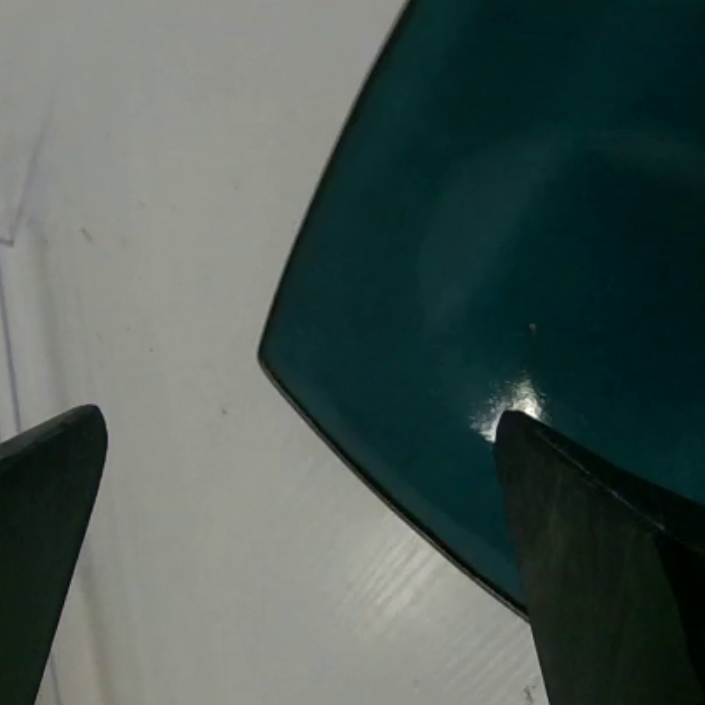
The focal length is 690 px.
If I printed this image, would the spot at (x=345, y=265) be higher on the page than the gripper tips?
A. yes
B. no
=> A.
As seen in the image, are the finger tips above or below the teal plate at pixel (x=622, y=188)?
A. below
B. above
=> A.
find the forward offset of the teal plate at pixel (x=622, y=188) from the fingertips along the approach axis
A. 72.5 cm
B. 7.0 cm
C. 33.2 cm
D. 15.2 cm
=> B.
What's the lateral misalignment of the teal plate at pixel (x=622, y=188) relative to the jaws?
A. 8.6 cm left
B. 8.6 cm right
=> B.
